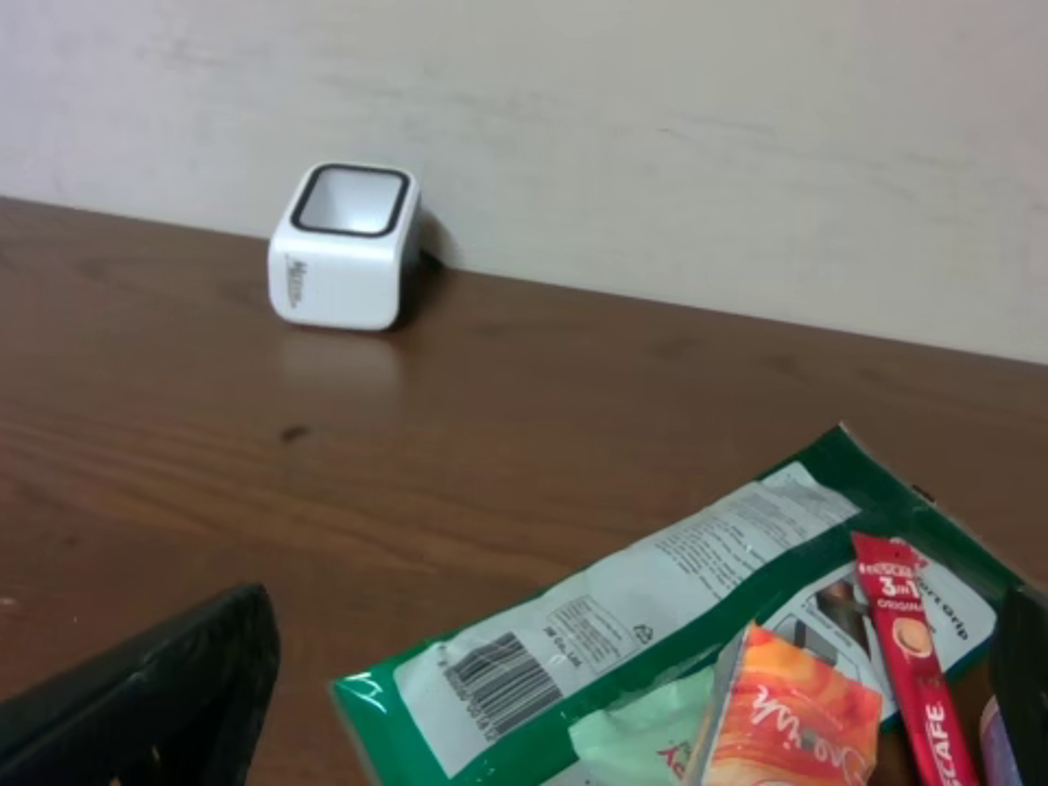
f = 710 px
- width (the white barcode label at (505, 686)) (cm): 3
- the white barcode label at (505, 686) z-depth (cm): 26
